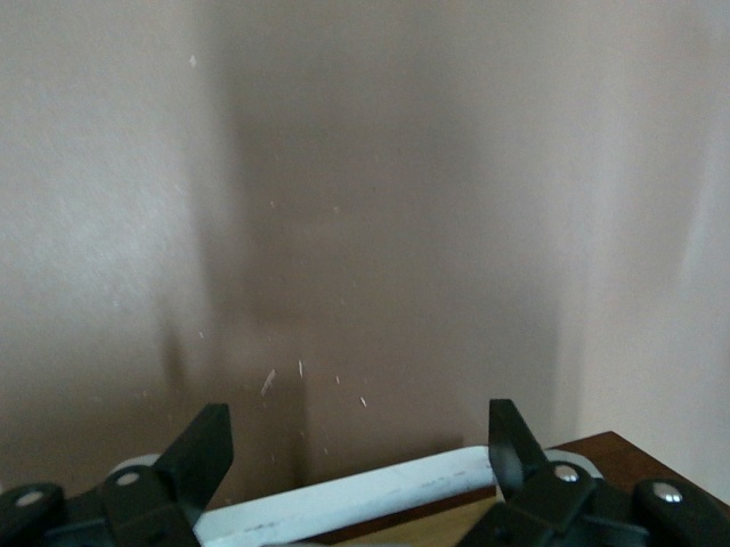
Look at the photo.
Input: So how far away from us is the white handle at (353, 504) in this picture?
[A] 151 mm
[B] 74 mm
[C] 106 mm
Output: [A] 151 mm
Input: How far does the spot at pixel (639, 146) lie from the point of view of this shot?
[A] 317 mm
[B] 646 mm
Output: [A] 317 mm
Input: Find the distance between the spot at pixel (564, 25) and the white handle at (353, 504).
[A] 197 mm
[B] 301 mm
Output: [B] 301 mm
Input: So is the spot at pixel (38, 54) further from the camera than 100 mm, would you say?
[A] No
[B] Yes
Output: [B] Yes
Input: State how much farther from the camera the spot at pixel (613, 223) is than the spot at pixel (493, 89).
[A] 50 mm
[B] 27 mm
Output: [A] 50 mm
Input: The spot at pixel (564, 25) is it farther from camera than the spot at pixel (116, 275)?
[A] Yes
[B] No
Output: [A] Yes
